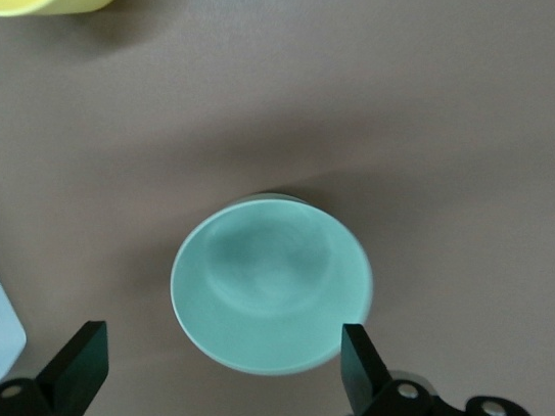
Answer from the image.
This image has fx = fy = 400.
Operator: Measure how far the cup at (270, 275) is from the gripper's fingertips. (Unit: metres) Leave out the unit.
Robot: 0.125
